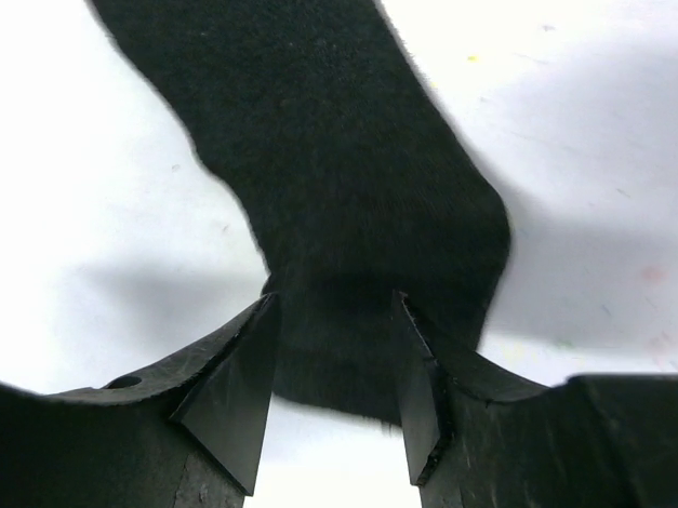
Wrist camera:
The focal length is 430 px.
**How far back from the lens is the spot at column 14, row 292?**
0.258 m

**The spot at column 114, row 298 or the spot at column 250, row 456: which one is farther away from the camera?**
the spot at column 114, row 298

**How far does the spot at column 190, row 120 lie from the point of view of this shot?**
0.173 m

**Could you tell me how far apart the spot at column 190, row 120 and the spot at column 130, row 79 really are?**
0.033 m

**The spot at column 382, row 55 closer than 0.34 m to the lens?**
yes

**How far does the spot at column 630, row 342 lie from the point of view of this shot?**
0.149 m

**Say the depth of the spot at column 130, row 79.**
0.177 m

